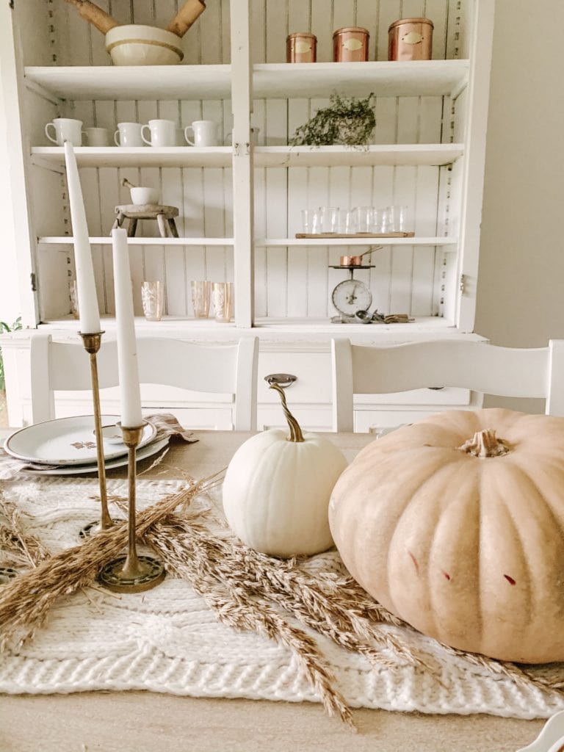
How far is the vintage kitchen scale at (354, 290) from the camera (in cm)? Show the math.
Edge pixels: (370, 247), (370, 321)
Actual size ~ 29.3 cm
Size in pixels = 321 - 247 = 74 px
Focal length ~ 550 px
Depth = focal length * actual size / size in pixels = 550 * 29.3 / 74 = 217.8 cm
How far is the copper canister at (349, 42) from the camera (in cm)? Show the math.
Edge pixels: (333, 44), (369, 44)
Actual size ~ 12.5 cm
Size in pixels = 369 - 333 = 36 px
Depth = focal length * actual size / size in pixels = 550 * 12.5 / 36 = 191.0 cm
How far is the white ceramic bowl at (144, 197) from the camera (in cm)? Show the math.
Edge pixels: (130, 196), (158, 196)
Actual size ~ 10.7 cm
Size in pixels = 158 - 130 = 28 px
Depth = focal length * actual size / size in pixels = 550 * 10.7 / 28 = 210.2 cm
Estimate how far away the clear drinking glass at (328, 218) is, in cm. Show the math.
Edge pixels: (329, 207), (329, 233)
Actual size ~ 9.8 cm
Size in pixels = 233 - 207 = 26 px
Depth = focal length * actual size / size in pixels = 550 * 9.8 / 26 = 207.3 cm
